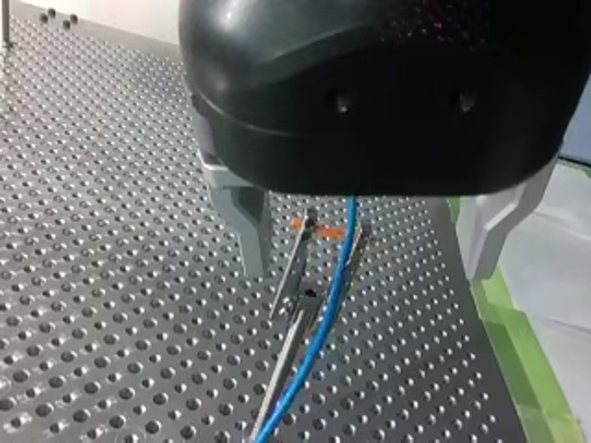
> depth from camera for the point at x=309, y=344
Report lengths in m.
0.412 metres
> depth from camera for the thin post at pixel x=292, y=268
Report lengths in m.
0.258 metres
> depth from camera for the point at x=130, y=218
Report lengths in m.
0.481 metres
> depth from camera for the point at x=122, y=154
Report lengths in m.
0.561 metres
